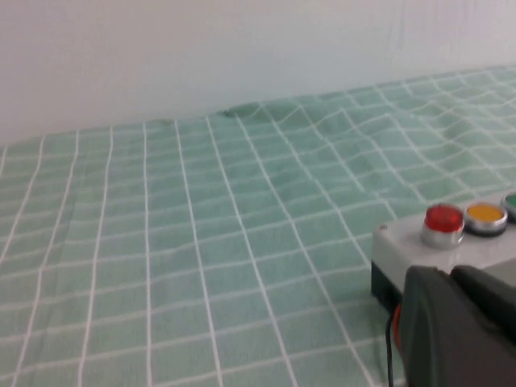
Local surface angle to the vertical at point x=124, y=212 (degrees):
90
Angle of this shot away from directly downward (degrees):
59
